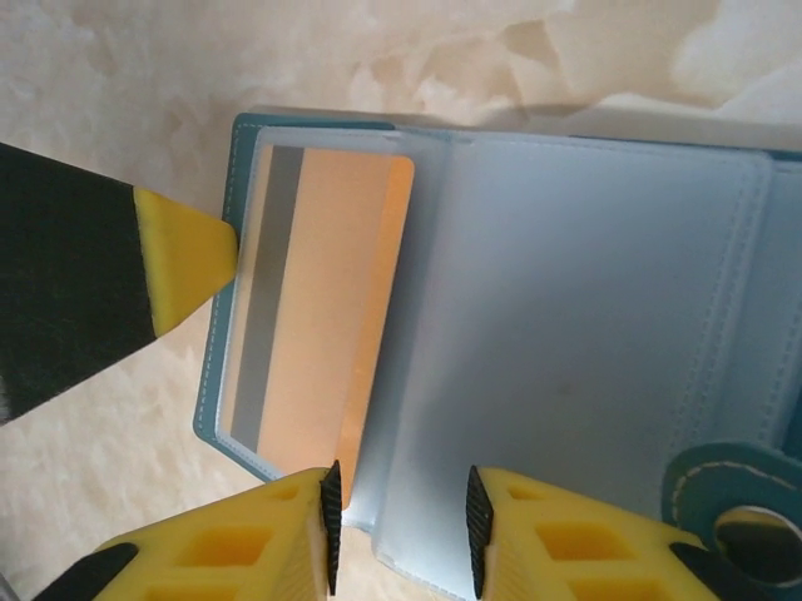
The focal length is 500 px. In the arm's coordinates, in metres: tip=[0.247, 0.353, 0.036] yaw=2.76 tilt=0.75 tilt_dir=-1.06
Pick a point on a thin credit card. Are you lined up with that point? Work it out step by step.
Thin credit card: at (327, 209)
Spot straight below the gripper: (450, 466)
Gap right in the image ≈ -0.032 m
Gap up in the image ≈ 0.059 m
Image right, in the arm's axes = (cos(yaw), sin(yaw)) = (cos(2.76), sin(2.76)) = (-0.928, 0.372)
Image up, in the arm's axes = (-sin(yaw), cos(yaw)) = (-0.372, -0.928)
Move = gap right · image right + gap up · image up = -0.032 · (-0.928, 0.372) + 0.059 · (-0.372, -0.928) = (0.008, -0.067) m
Target = tip + move = (0.247, 0.353) + (0.008, -0.067) = (0.255, 0.286) m
Distance to move = √(0.008² + (-0.067)²) = 0.067 m
Lined up (within 0.02 m)? 0.067 ≥ 0.02, so no
